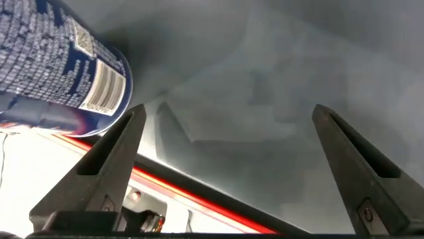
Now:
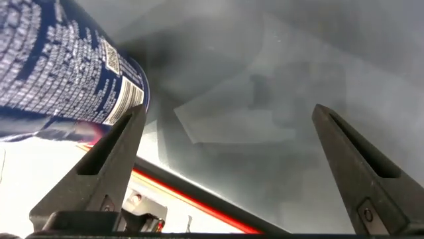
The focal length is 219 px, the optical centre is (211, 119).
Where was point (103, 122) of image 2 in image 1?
[79, 107]
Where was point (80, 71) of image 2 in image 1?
[41, 47]
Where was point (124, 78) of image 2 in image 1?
[99, 61]
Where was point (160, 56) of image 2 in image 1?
[142, 44]
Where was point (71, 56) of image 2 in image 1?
[27, 30]
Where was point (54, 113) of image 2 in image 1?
[16, 92]
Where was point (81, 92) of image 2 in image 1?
[46, 71]
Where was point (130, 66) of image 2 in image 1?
[107, 50]
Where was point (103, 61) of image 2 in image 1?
[70, 40]
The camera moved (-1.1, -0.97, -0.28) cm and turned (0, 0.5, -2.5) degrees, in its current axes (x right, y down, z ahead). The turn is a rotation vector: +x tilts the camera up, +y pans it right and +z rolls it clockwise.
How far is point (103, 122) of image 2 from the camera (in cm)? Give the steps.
In image 1: (79, 107)
Lens distortion: small
Without the rotation = (79, 107) rotated by (0, -0.5, 2.5) degrees = (77, 101)
Disparity in x = 77 − 103 = -26 px
Pixels from centre = 77 − 211 = -134 px
Depth = (focal length × move right − pixels from centre × move ahead) / disparity = (219 × (-1.1) − (-134) × (-0.28)) / (-26) = (-240.9 − 37.52) / (-26) = -278.42 / (-26) = 10.7 cm
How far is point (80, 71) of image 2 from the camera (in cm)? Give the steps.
In image 1: (41, 47)
Lens distortion: small
Without the rotation = (41, 47) rotated by (0, -0.5, 2.5) degrees = (41, 39)
Disparity in x = 41 − 80 = -39 px
Pixels from centre = 41 − 211 = -170 px
Depth = (focal length × move right − pixels from centre × move ahead) / disparity = (219 × (-1.1) − (-170) × (-0.28)) / (-39) = (-240.9 − 47.6) / (-39) = -288.5 / (-39) = 7.4 cm
